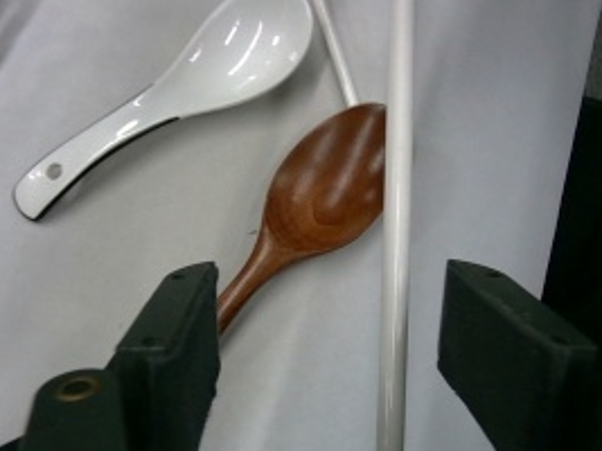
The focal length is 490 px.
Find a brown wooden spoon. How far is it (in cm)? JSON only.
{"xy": [325, 192], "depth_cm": 17.5}
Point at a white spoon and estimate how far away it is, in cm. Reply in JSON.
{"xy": [246, 48], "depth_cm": 19.2}
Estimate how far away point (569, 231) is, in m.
0.24
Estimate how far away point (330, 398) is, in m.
0.17
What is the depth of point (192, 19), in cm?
21.2
